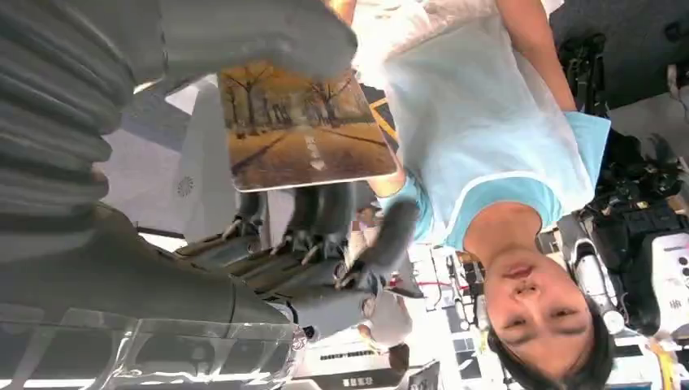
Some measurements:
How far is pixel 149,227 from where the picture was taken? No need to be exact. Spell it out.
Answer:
Two hundred ninety-seven centimetres.
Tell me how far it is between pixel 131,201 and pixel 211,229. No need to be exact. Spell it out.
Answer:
One hundred fifty-five centimetres.
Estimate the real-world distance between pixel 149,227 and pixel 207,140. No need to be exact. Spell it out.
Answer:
One hundred ninety centimetres.
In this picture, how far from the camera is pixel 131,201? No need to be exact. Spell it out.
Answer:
Two hundred fifty-two centimetres.
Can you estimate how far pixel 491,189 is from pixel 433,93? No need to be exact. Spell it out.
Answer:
Twenty-six centimetres.
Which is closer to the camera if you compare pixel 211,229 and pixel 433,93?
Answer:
Pixel 433,93.
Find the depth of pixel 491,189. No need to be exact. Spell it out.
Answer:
Sixty-nine centimetres.
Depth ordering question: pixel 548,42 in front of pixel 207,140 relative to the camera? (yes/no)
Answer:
Yes.
